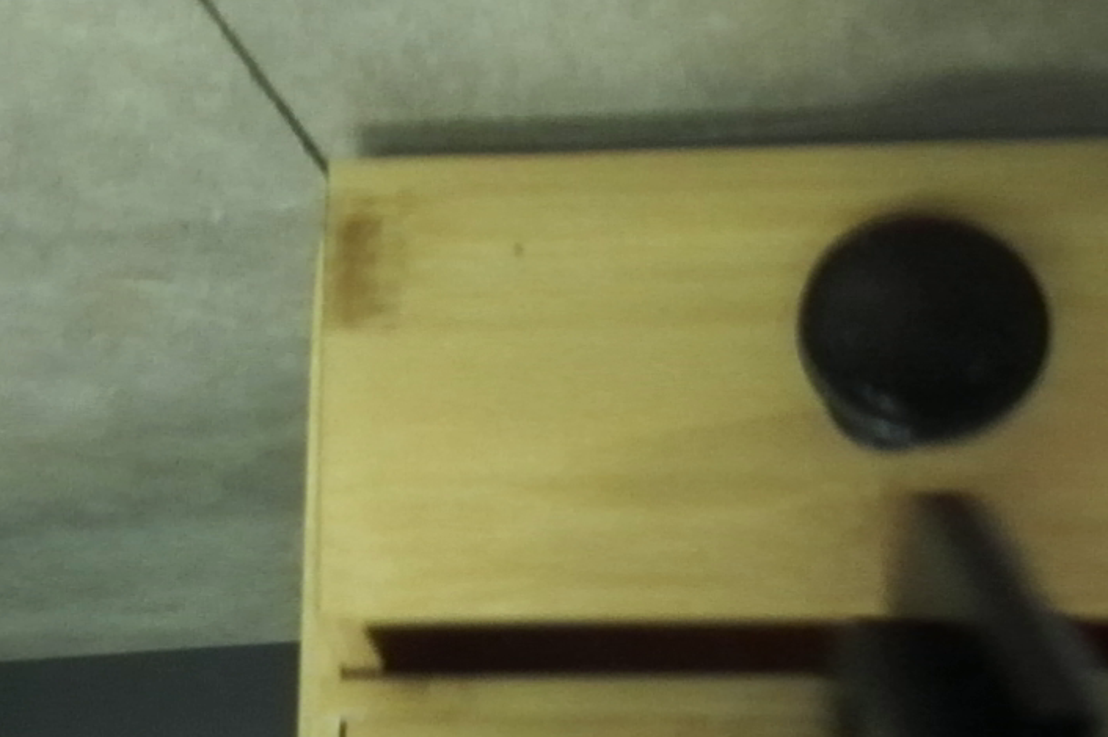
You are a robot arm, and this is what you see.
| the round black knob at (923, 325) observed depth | 22.4 cm |
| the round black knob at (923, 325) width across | 3.3 cm |
